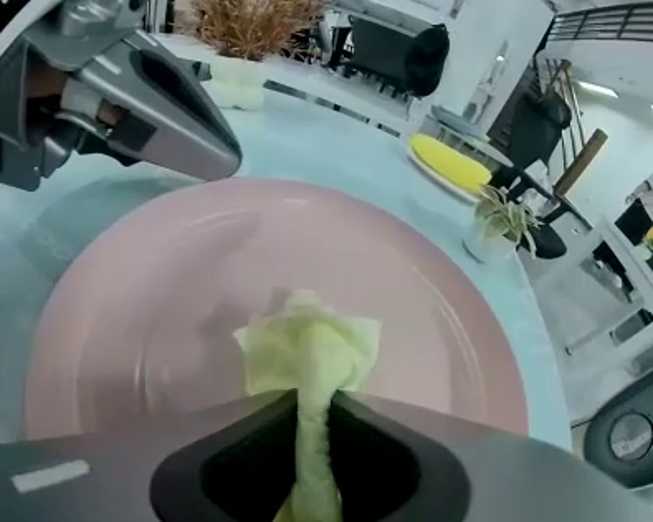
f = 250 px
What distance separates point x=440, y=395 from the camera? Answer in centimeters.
13.7
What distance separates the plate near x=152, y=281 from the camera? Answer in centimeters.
12.0
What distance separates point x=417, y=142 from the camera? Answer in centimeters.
41.9
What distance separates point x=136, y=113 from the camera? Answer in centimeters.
8.8
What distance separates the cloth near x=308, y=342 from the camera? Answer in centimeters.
10.7
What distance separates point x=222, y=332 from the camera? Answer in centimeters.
12.6
